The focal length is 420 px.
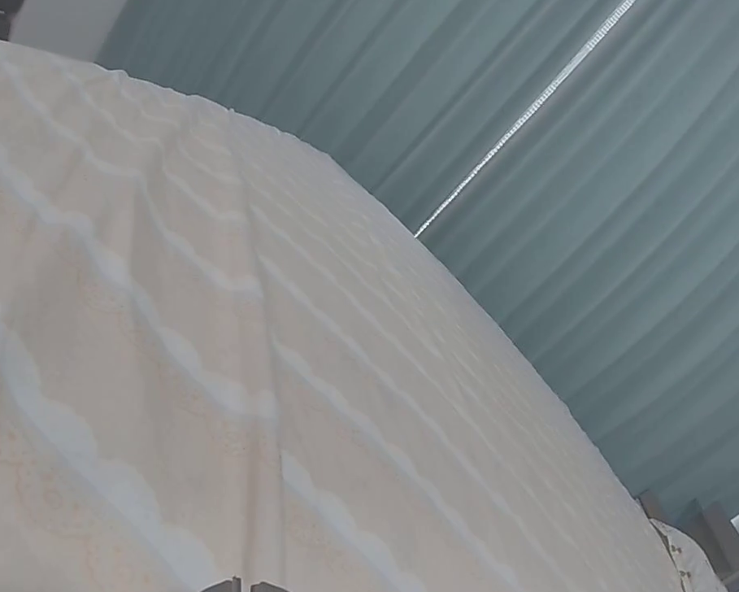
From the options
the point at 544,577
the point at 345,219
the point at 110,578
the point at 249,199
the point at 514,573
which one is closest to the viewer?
the point at 110,578

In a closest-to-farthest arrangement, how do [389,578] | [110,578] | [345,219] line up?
[110,578]
[389,578]
[345,219]

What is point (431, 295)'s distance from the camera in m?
0.653

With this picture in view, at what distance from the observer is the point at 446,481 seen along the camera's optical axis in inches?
10.54

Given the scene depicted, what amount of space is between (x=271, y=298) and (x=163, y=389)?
0.128 metres

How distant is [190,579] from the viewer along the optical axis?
0.320 ft

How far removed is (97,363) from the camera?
0.129 m

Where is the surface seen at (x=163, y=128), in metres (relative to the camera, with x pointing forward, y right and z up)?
(0.369, -0.187, 0.169)

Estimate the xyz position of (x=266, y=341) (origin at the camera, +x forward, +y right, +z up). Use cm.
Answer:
(21.6, -5.3, -2.3)

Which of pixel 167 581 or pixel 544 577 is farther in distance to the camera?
pixel 544 577

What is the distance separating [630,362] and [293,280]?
4.562 feet

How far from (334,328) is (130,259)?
15.6 centimetres

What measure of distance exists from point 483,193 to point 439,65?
1.431 feet

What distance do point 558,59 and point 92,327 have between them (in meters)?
1.519

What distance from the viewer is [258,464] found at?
0.495 ft

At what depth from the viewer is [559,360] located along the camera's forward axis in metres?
1.416

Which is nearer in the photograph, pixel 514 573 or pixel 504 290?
pixel 514 573

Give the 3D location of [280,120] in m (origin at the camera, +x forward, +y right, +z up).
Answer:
(1.532, -0.303, 0.659)

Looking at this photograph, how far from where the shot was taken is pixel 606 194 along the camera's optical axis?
1.290m

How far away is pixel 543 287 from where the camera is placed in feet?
4.583

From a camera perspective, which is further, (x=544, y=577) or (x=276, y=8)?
(x=276, y=8)

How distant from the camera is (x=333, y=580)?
0.140 meters

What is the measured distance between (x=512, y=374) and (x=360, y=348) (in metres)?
0.498
